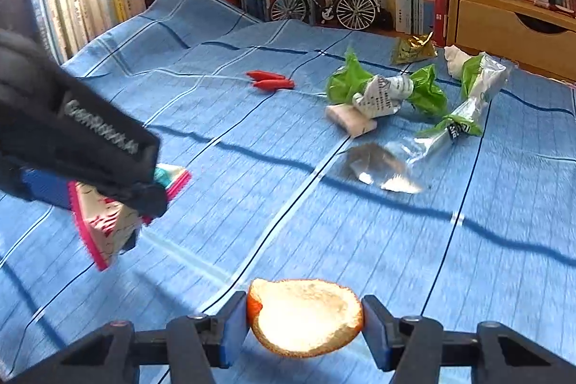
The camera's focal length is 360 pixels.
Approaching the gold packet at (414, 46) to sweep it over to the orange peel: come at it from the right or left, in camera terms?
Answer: right
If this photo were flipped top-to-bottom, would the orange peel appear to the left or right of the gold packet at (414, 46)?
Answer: left
